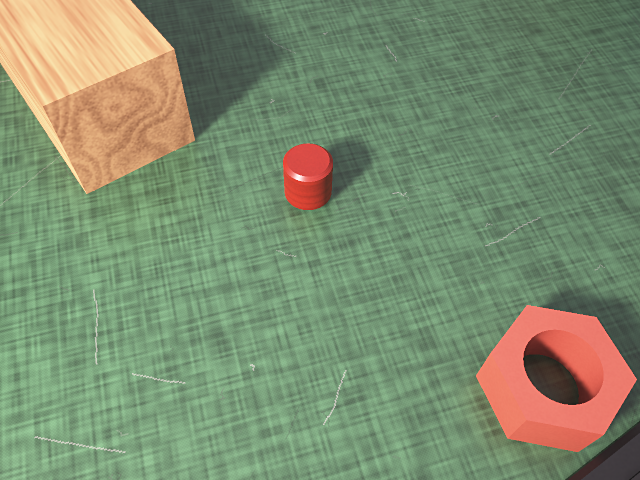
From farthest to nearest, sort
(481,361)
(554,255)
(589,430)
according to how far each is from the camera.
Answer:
(554,255), (481,361), (589,430)

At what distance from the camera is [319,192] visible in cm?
23.4

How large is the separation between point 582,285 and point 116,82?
0.186 m

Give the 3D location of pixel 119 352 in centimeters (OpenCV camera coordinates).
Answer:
(-6.9, 3.9, 20.9)

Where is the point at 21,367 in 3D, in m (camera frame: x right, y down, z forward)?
(-0.101, 0.043, 0.206)

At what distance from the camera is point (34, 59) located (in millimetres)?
218

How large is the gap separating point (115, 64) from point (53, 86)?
0.022 m

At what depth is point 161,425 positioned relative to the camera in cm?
19.6

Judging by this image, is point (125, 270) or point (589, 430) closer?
point (589, 430)

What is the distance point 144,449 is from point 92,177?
0.360 ft

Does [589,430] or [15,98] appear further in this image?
[15,98]

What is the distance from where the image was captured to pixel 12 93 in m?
0.277

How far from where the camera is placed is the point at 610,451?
0.594 feet

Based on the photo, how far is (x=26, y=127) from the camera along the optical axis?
0.265 meters

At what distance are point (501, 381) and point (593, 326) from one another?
0.036m

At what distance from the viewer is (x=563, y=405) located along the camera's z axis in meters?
0.181

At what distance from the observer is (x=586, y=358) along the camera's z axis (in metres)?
0.196
